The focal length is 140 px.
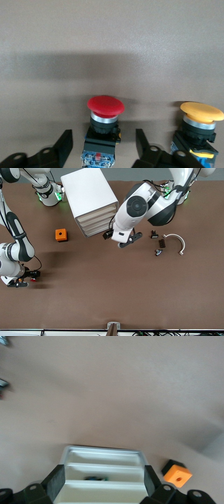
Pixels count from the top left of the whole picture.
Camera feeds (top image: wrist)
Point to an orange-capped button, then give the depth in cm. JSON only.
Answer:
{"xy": [200, 125], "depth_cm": 13.3}

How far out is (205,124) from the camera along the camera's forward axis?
13.1 centimetres

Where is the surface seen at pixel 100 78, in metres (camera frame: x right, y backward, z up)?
(-0.014, -0.154, 0.006)

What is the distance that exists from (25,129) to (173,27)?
8.30 inches

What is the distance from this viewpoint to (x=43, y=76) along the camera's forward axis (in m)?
0.155

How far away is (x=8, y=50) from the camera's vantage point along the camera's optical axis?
0.150 m

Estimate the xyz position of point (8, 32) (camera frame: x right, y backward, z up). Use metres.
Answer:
(-0.114, -0.146, 0.056)

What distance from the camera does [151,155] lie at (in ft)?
0.332

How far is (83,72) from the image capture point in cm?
15.3

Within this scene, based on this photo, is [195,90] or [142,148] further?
[195,90]

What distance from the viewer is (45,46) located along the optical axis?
0.486 feet

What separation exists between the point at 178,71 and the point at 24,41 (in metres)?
0.174

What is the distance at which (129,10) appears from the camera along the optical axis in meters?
0.139

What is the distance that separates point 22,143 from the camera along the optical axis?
172 millimetres

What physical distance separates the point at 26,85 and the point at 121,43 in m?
0.120

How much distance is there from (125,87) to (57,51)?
0.278 ft
